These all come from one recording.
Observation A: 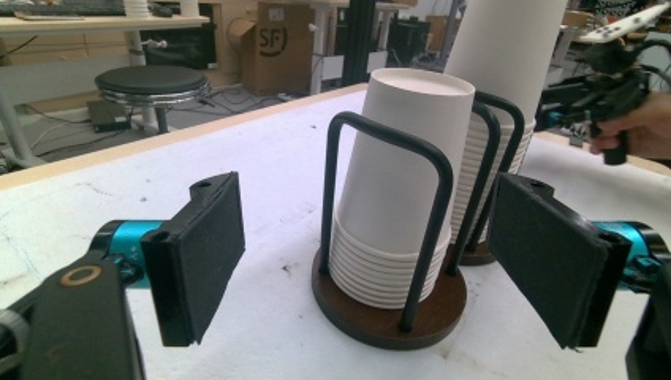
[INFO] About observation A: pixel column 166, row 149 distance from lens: 39.6 cm
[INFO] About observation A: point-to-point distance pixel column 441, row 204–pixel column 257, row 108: 239.5 cm
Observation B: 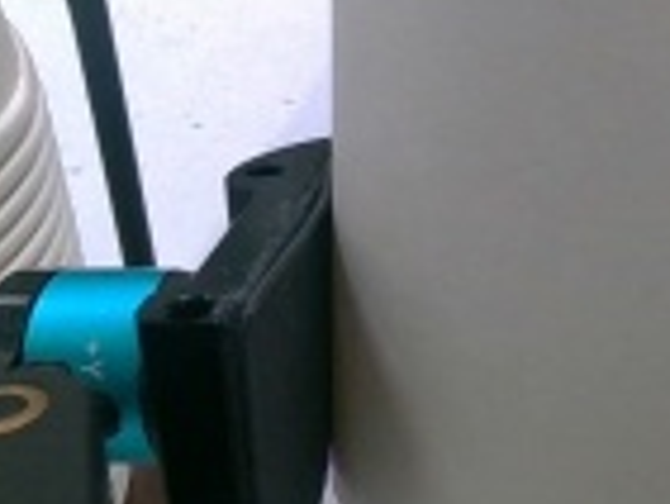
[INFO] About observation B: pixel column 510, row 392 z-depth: 8.0 cm
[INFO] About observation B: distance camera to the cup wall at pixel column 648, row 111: 7.1 cm
